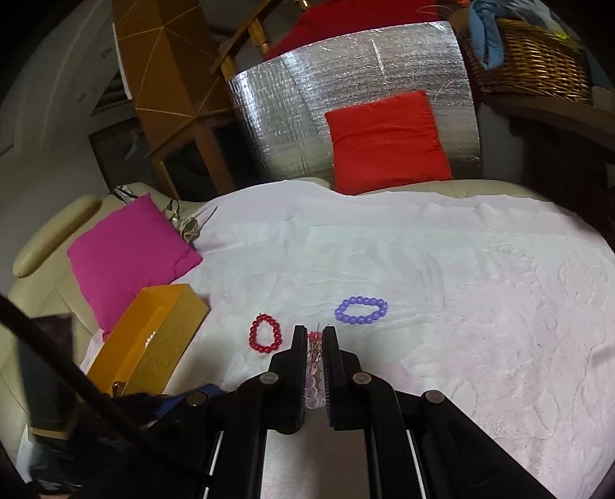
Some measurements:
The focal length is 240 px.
Is the surface at (302, 439) nearer the camera than the red cushion, or is it the reverse?
The surface at (302, 439) is closer to the camera.

The silver foil panel at pixel (346, 104) and the surface at (339, 283): which is further from the camera?
The silver foil panel at pixel (346, 104) is the farther one.

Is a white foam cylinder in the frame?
no

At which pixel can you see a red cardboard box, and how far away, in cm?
I don't see the red cardboard box anywhere in the frame.

Locate a pink cushion and estimate the distance from the camera (cm).
(127, 253), 52.0 cm

